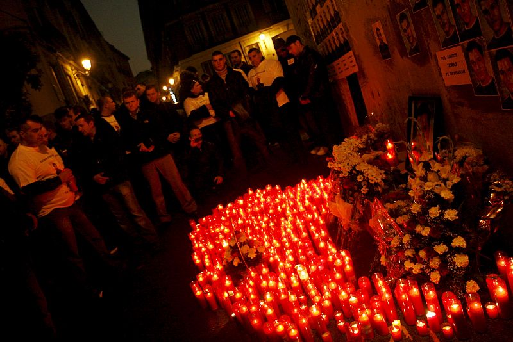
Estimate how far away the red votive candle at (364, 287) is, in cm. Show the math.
Edges: (362, 276), (369, 297)
Real size: about 18.5 cm
Apparent size = sqrt((369 - 362)^2 + (297 - 276)^2) = 22 px
Focal length: about 400 px
Depth = focal length * real size / apparent size = 400 * 18.5 / 22 = 336.4 cm
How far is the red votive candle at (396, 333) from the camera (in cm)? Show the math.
Edges: (395, 326), (395, 341)
Real size: about 10.9 cm
Apparent size = 341 - 326 = 15 px
Depth = focal length * real size / apparent size = 400 * 10.9 / 15 = 290.7 cm
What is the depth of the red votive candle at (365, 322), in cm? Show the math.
Edges: (361, 309), (370, 338)
Real size: about 21.6 cm
Apparent size = sqrt((370 - 361)^2 + (338 - 309)^2) = 30 px
Depth = focal length * real size / apparent size = 400 * 21.6 / 30 = 288.0 cm
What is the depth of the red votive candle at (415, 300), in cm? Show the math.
Edges: (410, 279), (421, 316)
Real size: about 27.9 cm
Apparent size = sqrt((421 - 410)^2 + (316 - 279)^2) = 39 px
Depth = focal length * real size / apparent size = 400 * 27.9 / 39 = 286.2 cm
